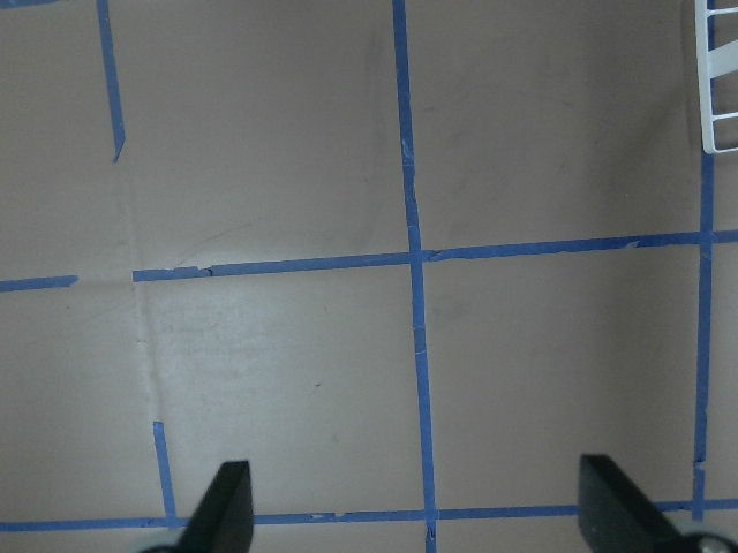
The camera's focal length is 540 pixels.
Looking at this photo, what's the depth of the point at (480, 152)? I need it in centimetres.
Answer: Maybe 43.9 cm.
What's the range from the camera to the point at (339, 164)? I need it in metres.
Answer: It's about 0.448 m away.
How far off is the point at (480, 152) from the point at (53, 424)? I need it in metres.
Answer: 0.462 m or so.
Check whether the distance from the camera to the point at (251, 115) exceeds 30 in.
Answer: No
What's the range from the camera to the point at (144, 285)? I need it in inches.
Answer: Depth: 18.7 in.
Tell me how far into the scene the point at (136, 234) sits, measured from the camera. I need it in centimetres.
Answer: Roughly 46.9 cm.
